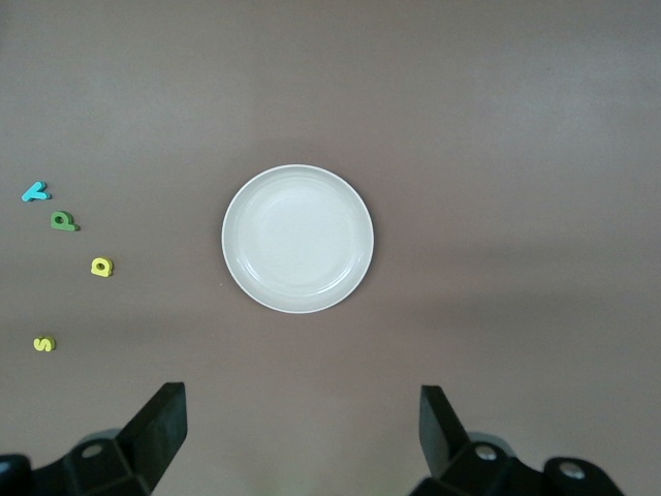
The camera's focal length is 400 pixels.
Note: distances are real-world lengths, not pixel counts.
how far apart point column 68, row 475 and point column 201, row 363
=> about 51.7 cm
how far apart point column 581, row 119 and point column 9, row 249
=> about 79.1 cm
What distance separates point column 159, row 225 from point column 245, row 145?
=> about 16.2 cm
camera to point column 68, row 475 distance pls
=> about 9.8 cm
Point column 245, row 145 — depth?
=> about 52.1 cm
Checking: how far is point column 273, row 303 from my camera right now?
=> about 54.8 cm
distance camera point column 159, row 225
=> about 54.3 cm
